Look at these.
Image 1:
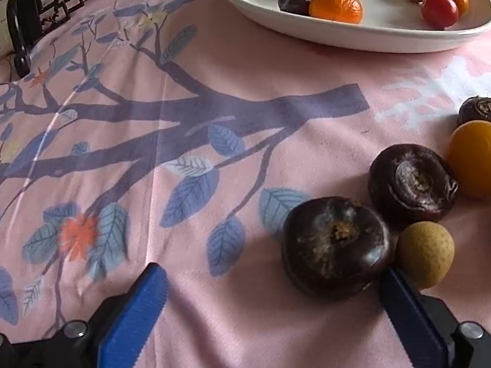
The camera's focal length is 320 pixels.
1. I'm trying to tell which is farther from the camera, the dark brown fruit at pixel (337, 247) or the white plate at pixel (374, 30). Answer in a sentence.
I think the white plate.
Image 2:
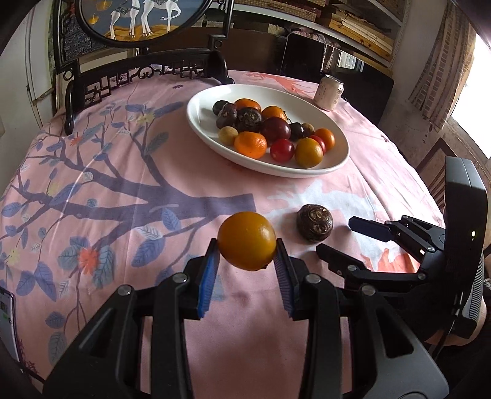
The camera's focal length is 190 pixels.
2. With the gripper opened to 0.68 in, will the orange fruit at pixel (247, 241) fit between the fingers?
no
